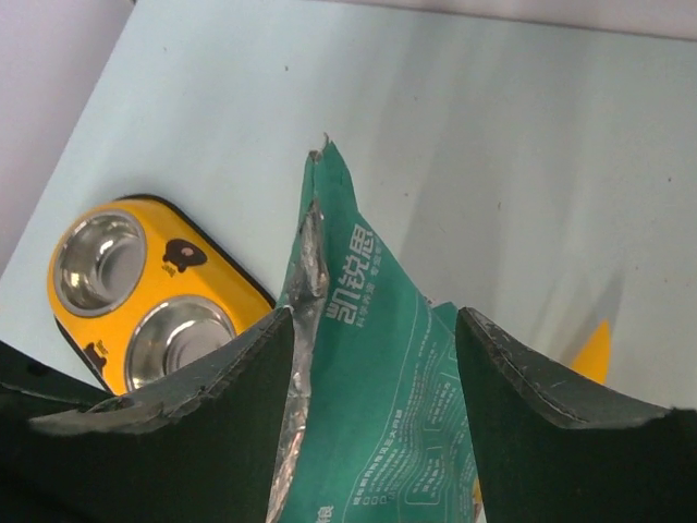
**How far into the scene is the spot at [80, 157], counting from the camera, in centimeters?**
The camera is 69.8 cm from the spot at [80, 157].

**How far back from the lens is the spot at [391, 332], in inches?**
8.4 in, roughly.

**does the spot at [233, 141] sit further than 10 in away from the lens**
yes

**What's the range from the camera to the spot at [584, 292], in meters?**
0.456 m.

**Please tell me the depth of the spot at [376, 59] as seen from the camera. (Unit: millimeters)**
Somewhere near 601 mm.

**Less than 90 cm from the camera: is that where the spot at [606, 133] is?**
yes

